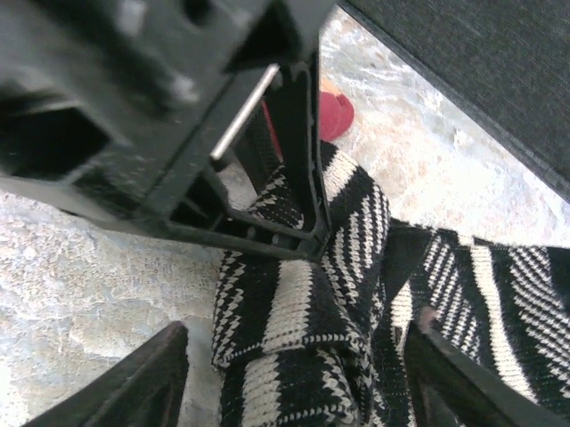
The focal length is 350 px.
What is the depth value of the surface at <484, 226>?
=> The surface at <484, 226> is at a depth of 19.4 centimeters.
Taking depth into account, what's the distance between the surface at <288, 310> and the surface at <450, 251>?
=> In the real scene, the surface at <288, 310> and the surface at <450, 251> are separated by 10.4 centimeters, point to point.
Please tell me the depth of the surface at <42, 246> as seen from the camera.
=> From the look of it, the surface at <42, 246> is 11.8 centimeters from the camera.
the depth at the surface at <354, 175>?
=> From the look of it, the surface at <354, 175> is 12.2 centimeters from the camera.
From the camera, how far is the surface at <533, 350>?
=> Looking through the camera, the surface at <533, 350> is about 14.0 centimeters away.
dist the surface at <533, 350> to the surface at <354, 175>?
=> Going straight from the surface at <533, 350> to the surface at <354, 175> covers 10.5 centimeters.
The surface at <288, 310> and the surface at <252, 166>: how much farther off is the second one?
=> The difference in camera distance, the surface at <252, 166> minus the surface at <288, 310>, is 3.4 centimeters.
